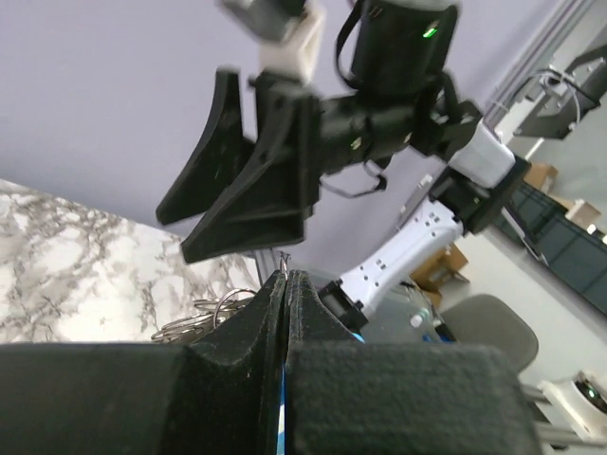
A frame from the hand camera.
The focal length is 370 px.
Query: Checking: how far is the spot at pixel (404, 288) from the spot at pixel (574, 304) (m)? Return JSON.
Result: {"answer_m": 1.60}
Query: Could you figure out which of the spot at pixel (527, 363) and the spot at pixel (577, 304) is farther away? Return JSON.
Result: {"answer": "spot at pixel (577, 304)"}
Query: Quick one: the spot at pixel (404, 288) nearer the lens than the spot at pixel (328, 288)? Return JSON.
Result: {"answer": false}
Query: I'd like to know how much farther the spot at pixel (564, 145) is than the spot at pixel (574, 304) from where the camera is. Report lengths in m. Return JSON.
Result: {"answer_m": 0.57}
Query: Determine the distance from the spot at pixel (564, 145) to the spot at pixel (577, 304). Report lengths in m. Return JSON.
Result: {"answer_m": 1.23}
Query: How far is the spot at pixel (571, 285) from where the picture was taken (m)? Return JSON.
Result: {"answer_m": 2.08}
